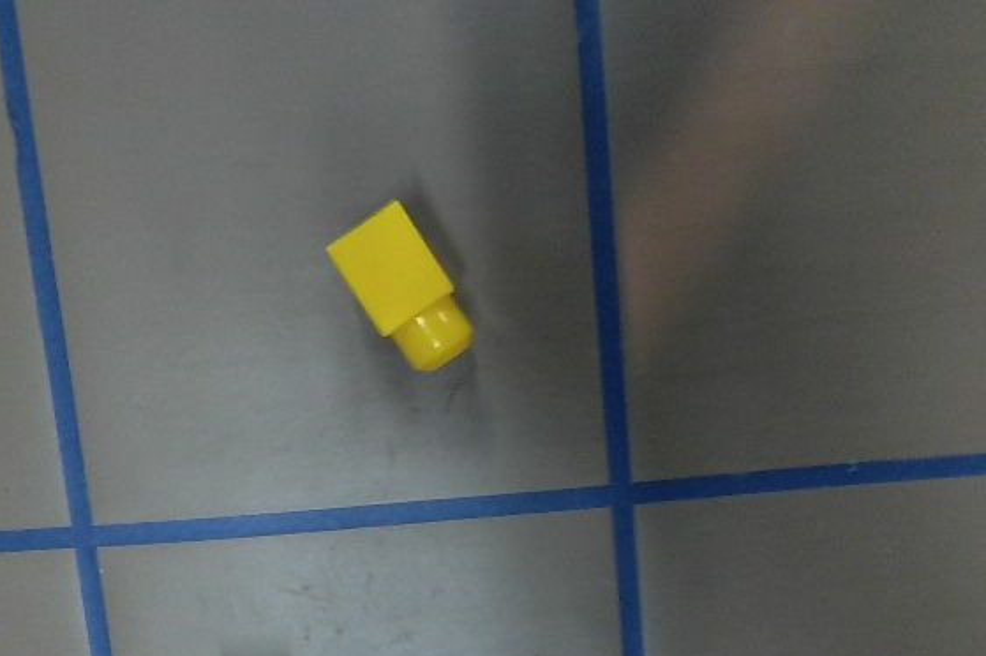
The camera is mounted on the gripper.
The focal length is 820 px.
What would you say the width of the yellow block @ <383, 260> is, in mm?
approx. 30 millimetres
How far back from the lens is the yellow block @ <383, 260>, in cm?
approx. 28.5 centimetres
